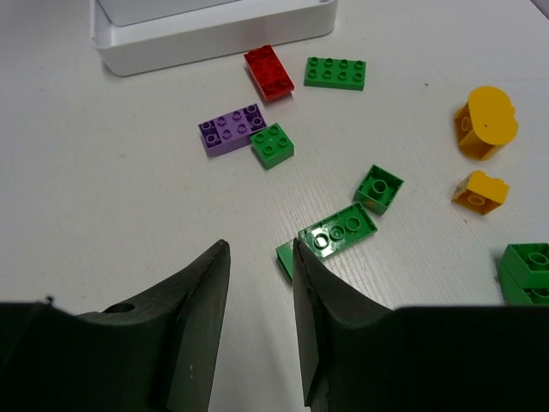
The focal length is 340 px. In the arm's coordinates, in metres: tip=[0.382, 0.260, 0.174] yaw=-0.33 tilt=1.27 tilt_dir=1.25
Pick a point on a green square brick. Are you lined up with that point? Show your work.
Green square brick: pixel (376, 192)
Going straight down, the gripper lands at: (273, 296)
Gap right in the image ≈ 0.091 m
Gap up in the image ≈ 0.086 m
Image right, in the arm's axes = (cos(yaw), sin(yaw)) = (cos(-0.33), sin(-0.33)) = (0.946, -0.324)
Image up, in the arm's axes = (-sin(yaw), cos(yaw)) = (0.324, 0.946)
Move = gap right × image right + gap up × image up = 0.091 × (0.946, -0.324) + 0.086 × (0.324, 0.946) = (0.114, 0.052) m
Target = tip + move = (0.382, 0.260) + (0.114, 0.052) = (0.496, 0.312) m
Length of the move = √(0.114² + 0.052²) = 0.125 m
Lined up (within 0.02 m)? 0.125 ≥ 0.02, so no
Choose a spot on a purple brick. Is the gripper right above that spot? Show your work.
Purple brick: pixel (226, 133)
Going straight down, the gripper lands at: (273, 296)
Gap right in the image ≈ -0.047 m
Gap up in the image ≈ 0.153 m
Image right, in the arm's axes = (cos(yaw), sin(yaw)) = (cos(-0.33), sin(-0.33)) = (0.946, -0.324)
Image up, in the arm's axes = (-sin(yaw), cos(yaw)) = (0.324, 0.946)
Move = gap right × image right + gap up × image up = -0.047 × (0.946, -0.324) + 0.153 × (0.324, 0.946) = (0.005, 0.160) m
Target = tip + move = (0.382, 0.260) + (0.005, 0.160) = (0.387, 0.420) m
Length of the move = √(0.005² + 0.160²) = 0.160 m
Lined up (within 0.02 m)? 0.160 ≥ 0.02, so no
